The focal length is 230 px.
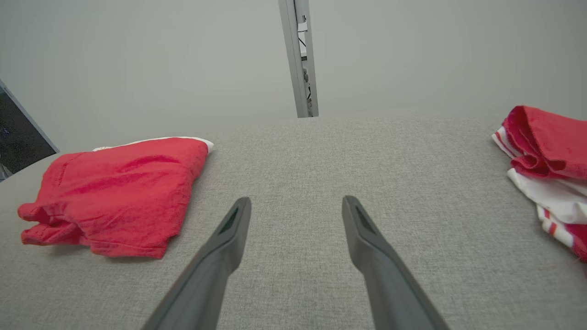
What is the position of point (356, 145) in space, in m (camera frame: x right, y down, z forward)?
(0.080, -0.023, 0.283)

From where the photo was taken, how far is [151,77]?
2.076 feet

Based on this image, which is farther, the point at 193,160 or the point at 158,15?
the point at 158,15

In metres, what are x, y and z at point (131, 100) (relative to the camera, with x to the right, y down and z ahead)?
(-0.490, -0.194, 0.677)

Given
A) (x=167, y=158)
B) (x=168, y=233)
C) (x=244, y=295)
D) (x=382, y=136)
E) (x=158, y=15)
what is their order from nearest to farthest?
(x=244, y=295)
(x=168, y=233)
(x=167, y=158)
(x=382, y=136)
(x=158, y=15)

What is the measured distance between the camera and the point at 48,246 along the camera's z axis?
22.7 centimetres

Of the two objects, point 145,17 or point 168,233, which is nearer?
point 168,233

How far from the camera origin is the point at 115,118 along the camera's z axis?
717 mm

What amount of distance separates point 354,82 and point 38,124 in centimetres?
106.1

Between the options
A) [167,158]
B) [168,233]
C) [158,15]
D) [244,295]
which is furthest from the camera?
[158,15]

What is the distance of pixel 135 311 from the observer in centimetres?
15.8

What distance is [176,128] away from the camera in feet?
2.357

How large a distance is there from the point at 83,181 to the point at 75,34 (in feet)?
2.100

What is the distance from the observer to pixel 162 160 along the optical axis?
0.236 m

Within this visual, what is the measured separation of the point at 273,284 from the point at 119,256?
147mm

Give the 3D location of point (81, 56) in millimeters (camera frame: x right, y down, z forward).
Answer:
(-592, -304, 608)

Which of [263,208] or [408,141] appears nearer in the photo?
[263,208]

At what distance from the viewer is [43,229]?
0.194 meters

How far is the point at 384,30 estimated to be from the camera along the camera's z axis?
51.4cm

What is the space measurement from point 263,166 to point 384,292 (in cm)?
22.1

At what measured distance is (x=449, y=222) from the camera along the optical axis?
175 mm

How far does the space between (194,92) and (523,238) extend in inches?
28.17

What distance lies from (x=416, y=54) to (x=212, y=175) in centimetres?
54.6
